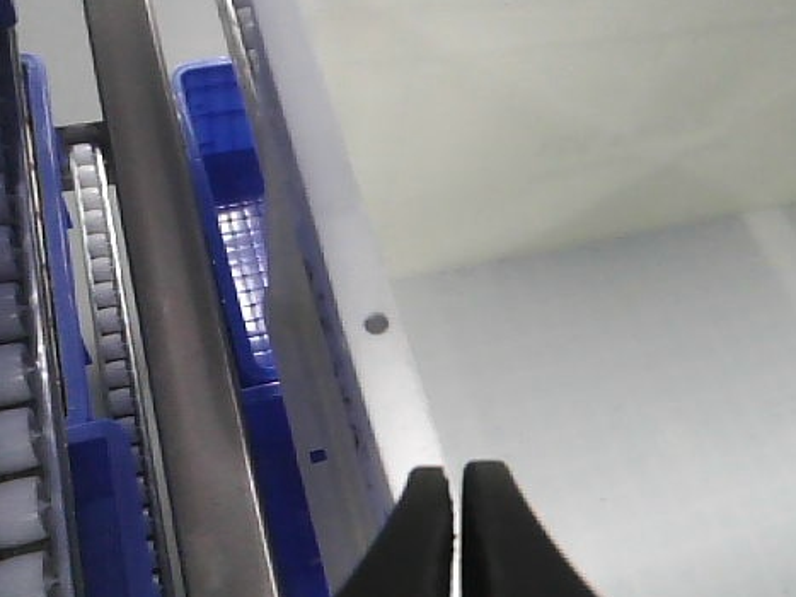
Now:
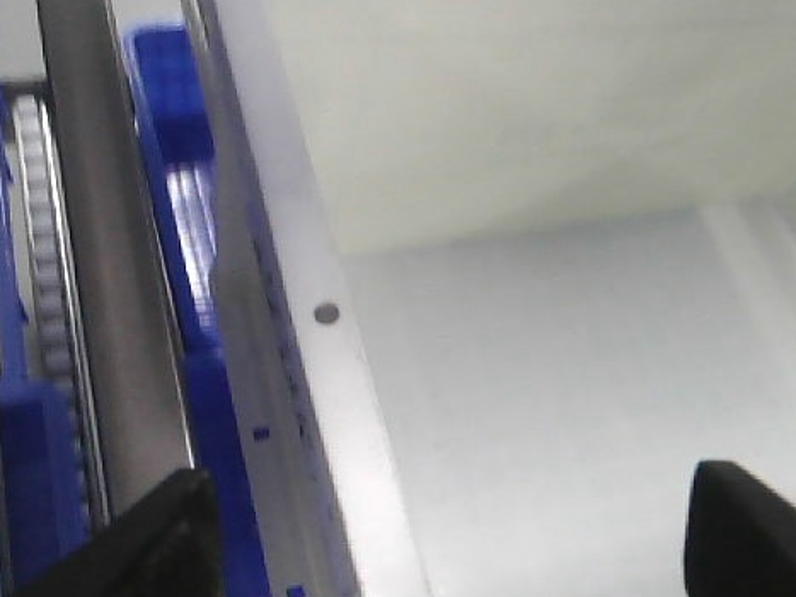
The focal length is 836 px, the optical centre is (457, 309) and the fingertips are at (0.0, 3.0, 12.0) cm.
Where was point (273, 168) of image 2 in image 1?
[322, 188]
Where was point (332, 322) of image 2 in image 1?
[382, 331]
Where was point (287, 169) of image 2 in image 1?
[335, 189]
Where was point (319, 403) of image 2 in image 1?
[373, 410]
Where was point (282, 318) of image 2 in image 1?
[334, 332]
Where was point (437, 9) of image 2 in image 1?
[473, 29]
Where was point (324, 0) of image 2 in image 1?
[364, 27]
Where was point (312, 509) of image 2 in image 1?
[370, 520]
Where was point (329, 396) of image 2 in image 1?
[382, 403]
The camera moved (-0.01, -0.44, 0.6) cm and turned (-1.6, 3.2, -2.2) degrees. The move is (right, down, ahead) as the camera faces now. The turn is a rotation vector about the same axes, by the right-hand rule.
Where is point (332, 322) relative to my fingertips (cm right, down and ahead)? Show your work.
Match in image 1: (382, 331)
Lens distortion: small
Corrected for the turn = (382, 331) rotated by (1.6, -3.2, 2.2) degrees = (334, 304)
Shift in y = 304 − 322 = -18 px
Pixels from centre = 304 − 309 = -5 px
Depth = (focal length × move down − pixels from centre × move ahead) / shift = (836 × (-0.44) − (-5) × 0.6) / (-18) = (-367.84 − (-3)) / (-18) = -364.84 / (-18) = 20.3 cm
Right of the camera = (x − centre x) × depth / focal length = (332 − 457) × 20.3 / 836 = -3.0 cm
Down from the camera = (y − centre y) × depth / focal length = (322 − 309) × 20.3 / 836 = 0.3 cm
From the fingertips = (right, down, depth) − fingertips = (-3.0, 0.3, 20.3) − (0.0, 3.0, 12.0) = (-3.0, -2.7, 8.3) cm
If I closed now, would that point be between the fingertips? no
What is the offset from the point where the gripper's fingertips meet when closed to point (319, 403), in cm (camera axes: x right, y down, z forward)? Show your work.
Match in image 1: (373, 410)
Lens distortion: small
Corrected for the turn = (373, 410) rotated by (1.6, -3.2, 2.2) degrees = (322, 383)
Shift in y = 383 − 403 = -20 px
Pixels from centre = 383 − 309 = 74 px
Depth = (focal length × move down − pixels from centre × move ahead) / shift = (836 × (-0.44) − 74 × 0.6) / (-20) = (-367.84 − 44.4) / (-20) = -412.24 / (-20) = 20.6 cm
Right of the camera = (x − centre x) × depth / focal length = (319 − 457) × 20.6 / 836 = -3.4 cm
Down from the camera = (y − centre y) × depth / focal length = (403 − 309) × 20.6 / 836 = 2.3 cm
From the fingertips = (right, down, depth) − fingertips = (-3.4, 2.3, 20.6) − (0.0, 3.0, 12.0) = (-3.4, -0.7, 8.6) cm
If I closed now, would that point be between the fingertips? no
